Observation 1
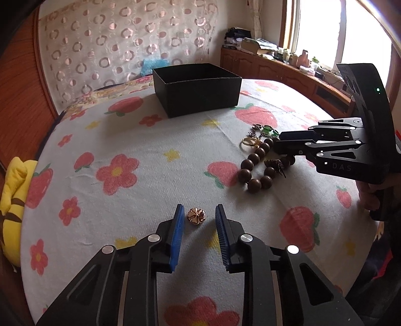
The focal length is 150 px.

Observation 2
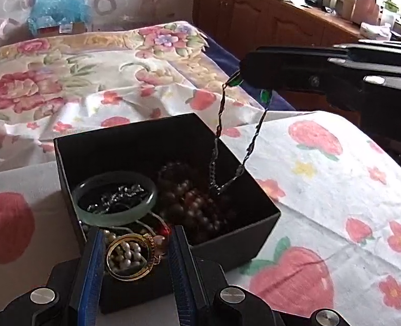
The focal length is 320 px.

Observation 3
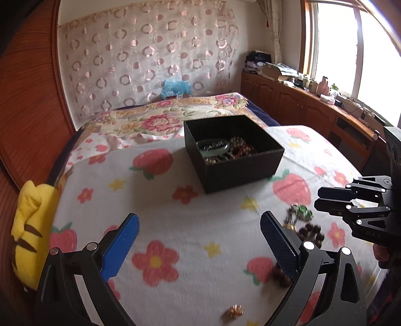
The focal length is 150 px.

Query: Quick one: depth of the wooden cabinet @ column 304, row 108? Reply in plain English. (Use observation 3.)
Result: The depth of the wooden cabinet @ column 304, row 108 is 45.2 in.
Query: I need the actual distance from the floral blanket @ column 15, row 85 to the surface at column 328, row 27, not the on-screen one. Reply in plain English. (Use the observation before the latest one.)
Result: The floral blanket @ column 15, row 85 and the surface at column 328, row 27 sit about 53.0 in from each other.
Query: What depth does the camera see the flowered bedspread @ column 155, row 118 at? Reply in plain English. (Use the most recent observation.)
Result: The scene depth at the flowered bedspread @ column 155, row 118 is 41.9 in.
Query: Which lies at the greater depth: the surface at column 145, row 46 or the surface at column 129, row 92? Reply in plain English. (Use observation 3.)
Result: Out of the surface at column 145, row 46 and the surface at column 129, row 92, the one further from the camera is the surface at column 129, row 92.
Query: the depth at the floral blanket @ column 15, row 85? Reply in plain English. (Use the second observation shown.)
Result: From the lens, the floral blanket @ column 15, row 85 is about 35.1 in away.
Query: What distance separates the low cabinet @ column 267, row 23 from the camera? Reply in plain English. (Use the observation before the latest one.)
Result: The low cabinet @ column 267, row 23 has a depth from the camera of 64.2 in.
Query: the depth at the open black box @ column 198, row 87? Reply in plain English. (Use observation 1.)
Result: The distance from the camera to the open black box @ column 198, row 87 is 7.9 in.
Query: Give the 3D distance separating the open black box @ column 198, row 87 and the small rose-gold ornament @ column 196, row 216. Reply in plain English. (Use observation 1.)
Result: The 3D distance between the open black box @ column 198, row 87 and the small rose-gold ornament @ column 196, row 216 comes to 6.9 in.
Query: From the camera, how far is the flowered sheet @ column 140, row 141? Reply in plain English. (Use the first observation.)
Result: The estimated depth of the flowered sheet @ column 140, row 141 from the camera is 7.5 in.
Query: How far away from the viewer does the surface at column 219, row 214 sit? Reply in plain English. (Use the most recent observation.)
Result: The camera is separated from the surface at column 219, row 214 by 7.6 in.
